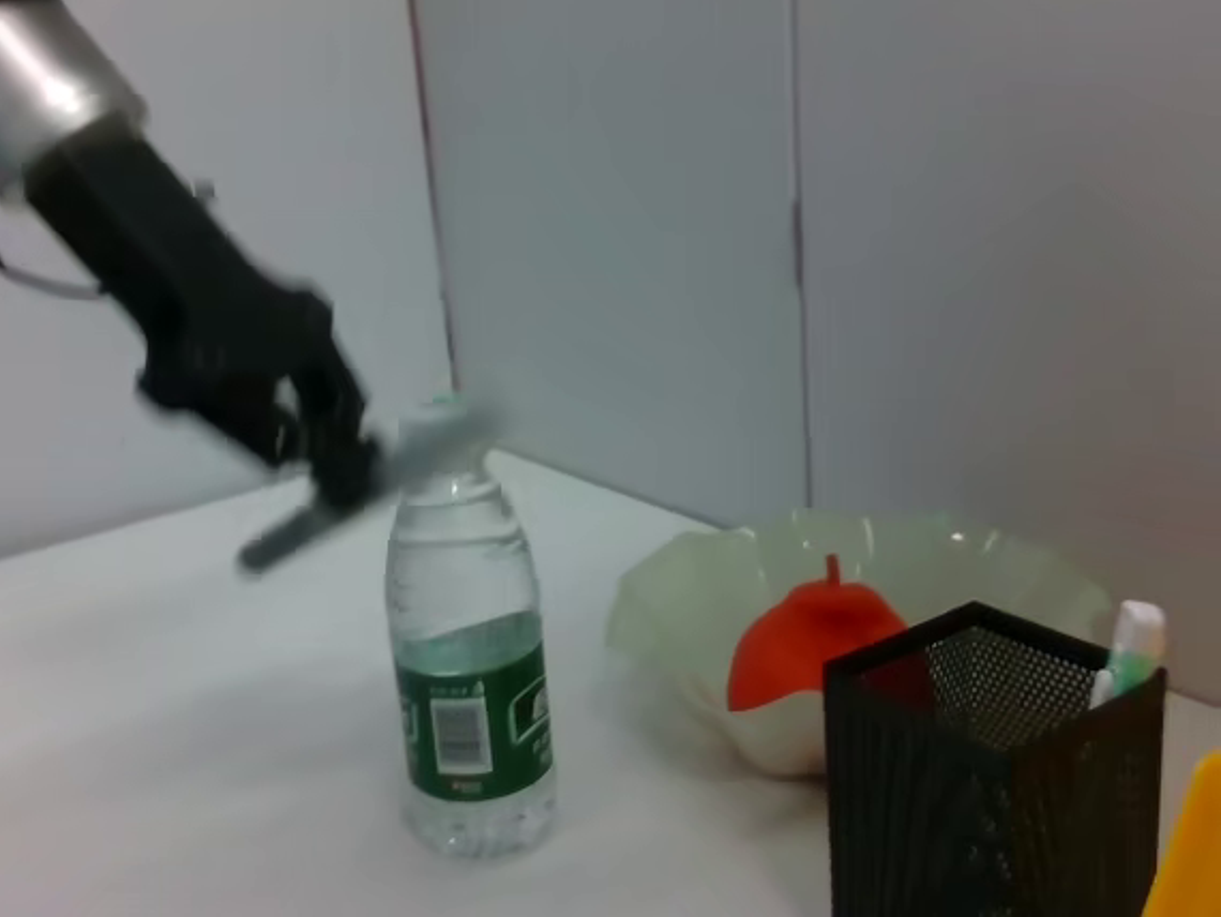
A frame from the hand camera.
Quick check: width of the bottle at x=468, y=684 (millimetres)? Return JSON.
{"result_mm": 57}
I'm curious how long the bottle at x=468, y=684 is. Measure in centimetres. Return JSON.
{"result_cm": 15.3}
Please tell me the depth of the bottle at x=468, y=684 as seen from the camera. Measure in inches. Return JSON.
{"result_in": 19.1}
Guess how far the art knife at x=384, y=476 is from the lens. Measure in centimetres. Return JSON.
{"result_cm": 49.7}
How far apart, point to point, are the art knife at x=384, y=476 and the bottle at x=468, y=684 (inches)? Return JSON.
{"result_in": 3.3}
